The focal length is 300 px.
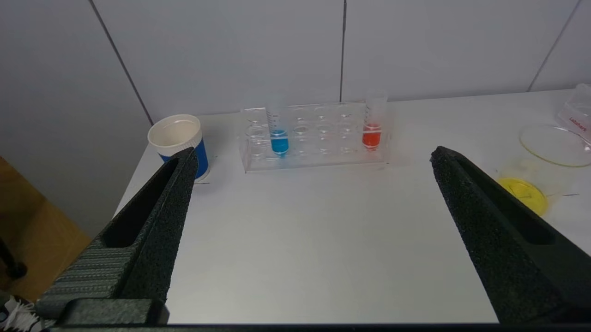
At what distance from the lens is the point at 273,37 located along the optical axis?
1.726 ft

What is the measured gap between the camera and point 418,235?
390 mm

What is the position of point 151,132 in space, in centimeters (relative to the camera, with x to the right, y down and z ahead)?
(-21.6, -4.9, 45.4)

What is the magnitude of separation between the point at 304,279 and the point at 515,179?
13.49 inches

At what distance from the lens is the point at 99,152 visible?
740mm

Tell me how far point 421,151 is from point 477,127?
0.423ft

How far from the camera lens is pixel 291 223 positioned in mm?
419

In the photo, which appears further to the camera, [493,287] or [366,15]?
[366,15]

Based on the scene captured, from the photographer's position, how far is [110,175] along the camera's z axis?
80.6cm

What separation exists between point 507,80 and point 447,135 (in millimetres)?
219

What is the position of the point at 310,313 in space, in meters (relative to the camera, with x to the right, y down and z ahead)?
(0.021, 0.168, 0.332)

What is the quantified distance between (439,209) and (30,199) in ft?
6.66

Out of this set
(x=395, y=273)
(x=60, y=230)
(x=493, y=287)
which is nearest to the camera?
(x=493, y=287)

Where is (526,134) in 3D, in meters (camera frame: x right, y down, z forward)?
(0.401, -0.050, 0.506)

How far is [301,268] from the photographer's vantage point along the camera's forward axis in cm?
37.1

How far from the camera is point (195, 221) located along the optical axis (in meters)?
0.44

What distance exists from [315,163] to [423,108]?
0.850 ft

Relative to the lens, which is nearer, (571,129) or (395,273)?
(395,273)

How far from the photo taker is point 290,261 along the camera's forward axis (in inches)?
14.93

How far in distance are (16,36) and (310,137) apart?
0.55 m

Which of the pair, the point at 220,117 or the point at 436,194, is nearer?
the point at 436,194

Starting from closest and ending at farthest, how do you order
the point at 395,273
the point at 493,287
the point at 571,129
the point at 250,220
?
the point at 493,287 < the point at 395,273 < the point at 250,220 < the point at 571,129

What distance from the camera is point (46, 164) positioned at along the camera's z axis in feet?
2.54
